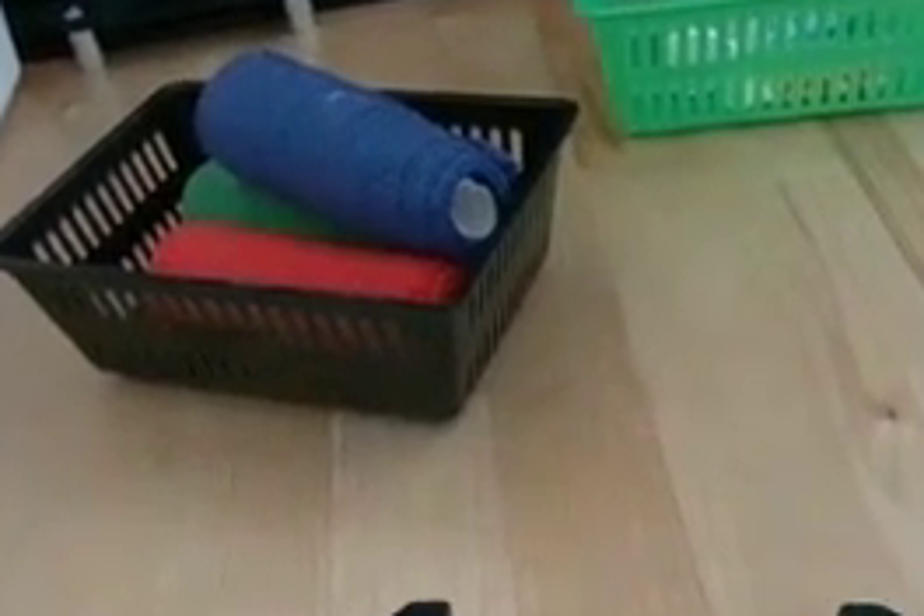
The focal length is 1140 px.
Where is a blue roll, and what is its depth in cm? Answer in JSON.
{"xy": [313, 134], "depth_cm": 33.5}
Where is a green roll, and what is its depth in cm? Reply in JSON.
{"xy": [218, 197], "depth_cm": 37.2}
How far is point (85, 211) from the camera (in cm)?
36.8
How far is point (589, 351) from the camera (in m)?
0.351
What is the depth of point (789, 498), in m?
0.298
